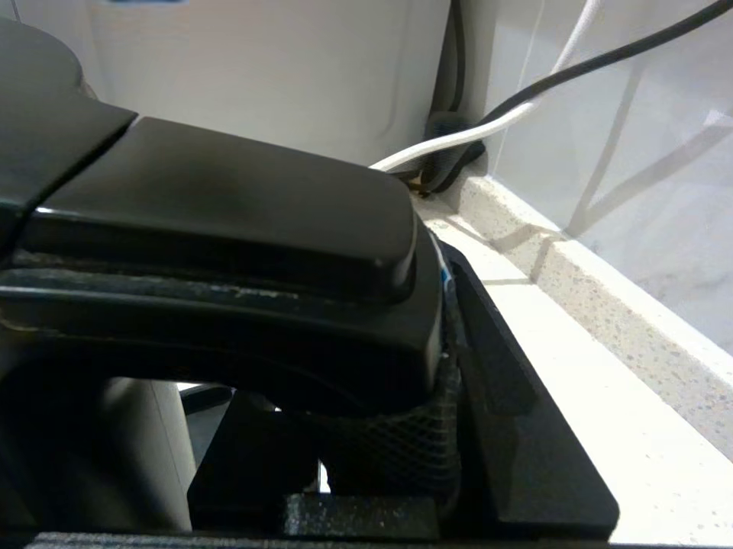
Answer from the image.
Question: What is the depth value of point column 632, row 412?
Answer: Somewhere near 32.6 cm.

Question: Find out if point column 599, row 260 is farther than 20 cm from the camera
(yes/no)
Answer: yes

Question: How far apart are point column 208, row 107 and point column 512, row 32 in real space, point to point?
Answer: About 25.8 cm, straight-line.

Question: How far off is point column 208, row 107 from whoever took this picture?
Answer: 37.0 cm or so.

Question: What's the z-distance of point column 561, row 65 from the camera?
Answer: Somewhere near 34.8 cm.

